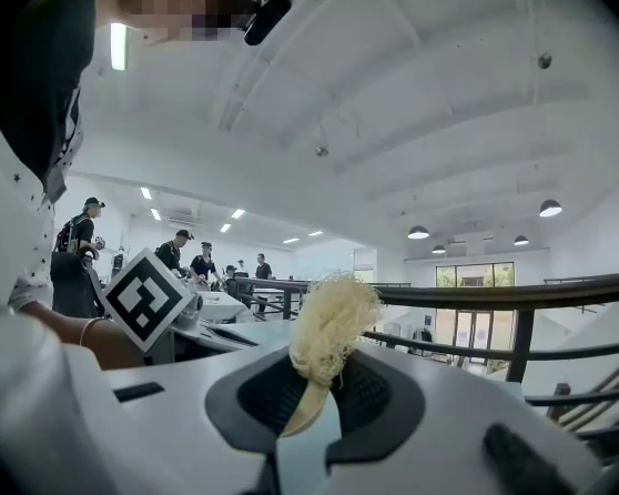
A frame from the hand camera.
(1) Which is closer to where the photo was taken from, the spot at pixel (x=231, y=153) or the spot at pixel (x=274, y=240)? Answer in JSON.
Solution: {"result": "spot at pixel (x=231, y=153)"}
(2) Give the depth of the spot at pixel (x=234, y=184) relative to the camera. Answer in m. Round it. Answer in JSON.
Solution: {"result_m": 2.7}
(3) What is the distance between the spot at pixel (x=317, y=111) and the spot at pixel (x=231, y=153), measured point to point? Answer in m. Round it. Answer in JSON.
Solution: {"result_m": 1.6}
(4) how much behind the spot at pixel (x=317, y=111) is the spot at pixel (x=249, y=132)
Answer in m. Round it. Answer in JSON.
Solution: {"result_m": 0.4}
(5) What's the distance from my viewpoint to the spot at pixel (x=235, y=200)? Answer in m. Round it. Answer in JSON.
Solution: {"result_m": 2.8}
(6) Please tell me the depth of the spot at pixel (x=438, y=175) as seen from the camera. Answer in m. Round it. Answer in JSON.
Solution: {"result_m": 3.4}
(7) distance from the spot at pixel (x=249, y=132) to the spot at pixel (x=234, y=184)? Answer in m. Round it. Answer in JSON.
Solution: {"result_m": 1.1}
